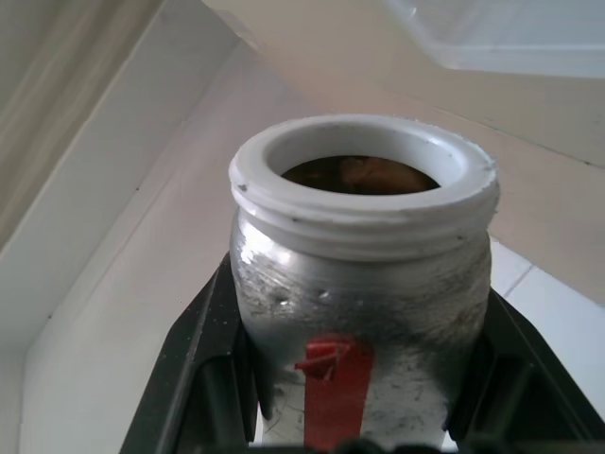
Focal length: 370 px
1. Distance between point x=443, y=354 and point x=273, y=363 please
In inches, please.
I'd say 1.1 inches.
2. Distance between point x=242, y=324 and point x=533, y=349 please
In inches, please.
I'd say 2.0 inches.
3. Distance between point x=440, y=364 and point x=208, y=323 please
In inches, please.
I'd say 1.6 inches.
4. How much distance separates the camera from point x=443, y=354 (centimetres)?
Around 6.0 centimetres.
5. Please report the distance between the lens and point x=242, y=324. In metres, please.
About 0.065 metres from the camera.
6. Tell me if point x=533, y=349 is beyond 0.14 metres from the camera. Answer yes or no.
No
